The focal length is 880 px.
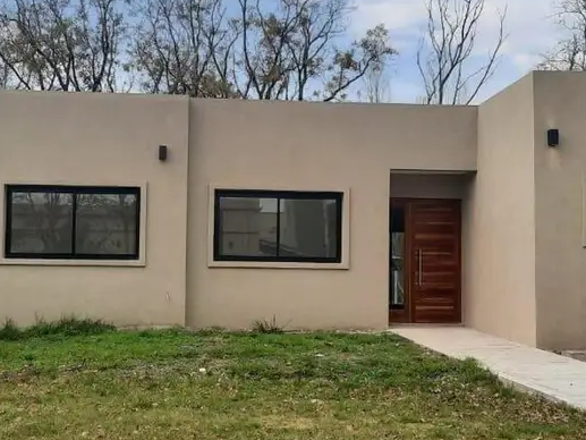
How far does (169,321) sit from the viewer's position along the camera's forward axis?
42.2 feet

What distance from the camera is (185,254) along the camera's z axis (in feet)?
42.8

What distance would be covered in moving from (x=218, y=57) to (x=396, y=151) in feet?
53.6

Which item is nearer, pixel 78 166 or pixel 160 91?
pixel 78 166

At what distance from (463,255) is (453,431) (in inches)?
309

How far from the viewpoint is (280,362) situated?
9.85 metres

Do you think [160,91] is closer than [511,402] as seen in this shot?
No

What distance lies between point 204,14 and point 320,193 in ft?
55.3

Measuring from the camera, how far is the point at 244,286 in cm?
1329

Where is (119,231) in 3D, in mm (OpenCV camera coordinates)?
(-2581, 176, 13007)

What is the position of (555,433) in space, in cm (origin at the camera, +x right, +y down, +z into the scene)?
(196, 160, 673)

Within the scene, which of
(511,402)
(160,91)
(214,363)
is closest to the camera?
(511,402)

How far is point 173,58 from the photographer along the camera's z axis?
28.6 metres

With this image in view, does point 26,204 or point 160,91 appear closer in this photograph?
point 26,204

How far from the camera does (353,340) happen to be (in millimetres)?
11851

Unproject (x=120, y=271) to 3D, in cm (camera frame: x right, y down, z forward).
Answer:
(-253, 76, 1284)

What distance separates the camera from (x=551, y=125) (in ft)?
38.5

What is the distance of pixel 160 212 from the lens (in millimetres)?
12957

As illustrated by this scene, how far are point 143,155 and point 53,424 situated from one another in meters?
6.71

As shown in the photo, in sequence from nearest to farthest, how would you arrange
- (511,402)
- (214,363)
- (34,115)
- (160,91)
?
(511,402) → (214,363) → (34,115) → (160,91)

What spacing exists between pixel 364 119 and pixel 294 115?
1.09 metres

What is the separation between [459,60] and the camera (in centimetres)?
3024

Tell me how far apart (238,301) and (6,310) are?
3.40 metres
